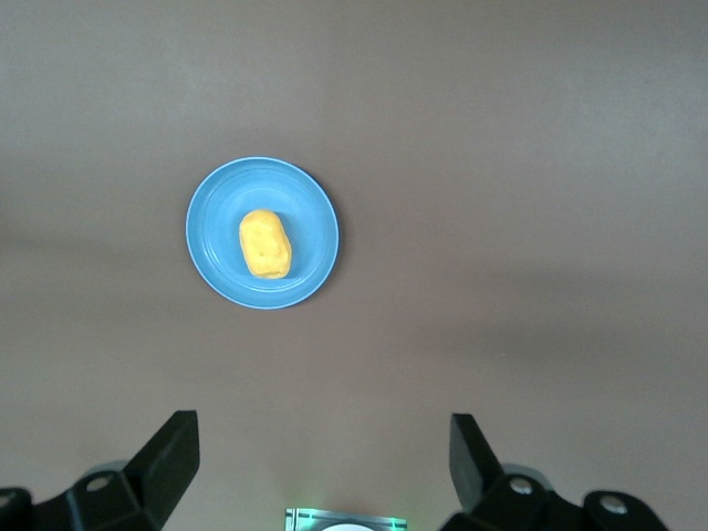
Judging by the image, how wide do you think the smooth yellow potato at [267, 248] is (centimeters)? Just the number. 6
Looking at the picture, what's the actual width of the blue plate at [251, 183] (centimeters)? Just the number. 20
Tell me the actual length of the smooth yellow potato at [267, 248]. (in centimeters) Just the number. 9
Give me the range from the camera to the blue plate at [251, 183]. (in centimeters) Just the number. 55
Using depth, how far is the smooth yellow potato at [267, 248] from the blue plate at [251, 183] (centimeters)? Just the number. 9
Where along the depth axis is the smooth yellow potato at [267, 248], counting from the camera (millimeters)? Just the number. 527
